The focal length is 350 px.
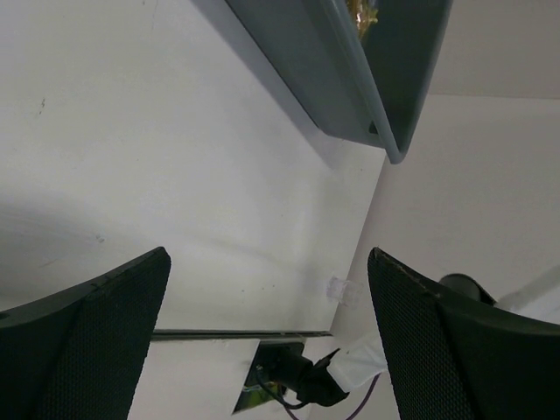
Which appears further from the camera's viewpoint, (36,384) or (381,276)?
(381,276)

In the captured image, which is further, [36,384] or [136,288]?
[136,288]

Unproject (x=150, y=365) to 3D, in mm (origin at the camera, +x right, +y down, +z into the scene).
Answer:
(-148, 173, 388)

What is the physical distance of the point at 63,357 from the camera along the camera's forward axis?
76 mm

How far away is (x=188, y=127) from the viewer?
366mm

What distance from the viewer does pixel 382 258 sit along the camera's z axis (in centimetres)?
12.7

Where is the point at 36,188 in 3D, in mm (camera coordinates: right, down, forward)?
(-185, -19, 258)

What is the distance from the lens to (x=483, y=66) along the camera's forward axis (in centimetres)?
78.3

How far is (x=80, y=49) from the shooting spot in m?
0.262

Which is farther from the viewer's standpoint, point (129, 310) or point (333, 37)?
point (333, 37)

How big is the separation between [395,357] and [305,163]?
0.501 metres

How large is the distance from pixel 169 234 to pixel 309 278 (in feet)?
1.300

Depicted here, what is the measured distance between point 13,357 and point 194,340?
1.349 feet

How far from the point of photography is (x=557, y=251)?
0.731m

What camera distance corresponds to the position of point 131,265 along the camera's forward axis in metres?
0.117

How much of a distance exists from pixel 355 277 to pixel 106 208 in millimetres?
737

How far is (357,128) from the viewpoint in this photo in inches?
19.90

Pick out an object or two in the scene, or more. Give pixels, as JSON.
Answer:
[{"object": "small clear cup", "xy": [344, 288]}]
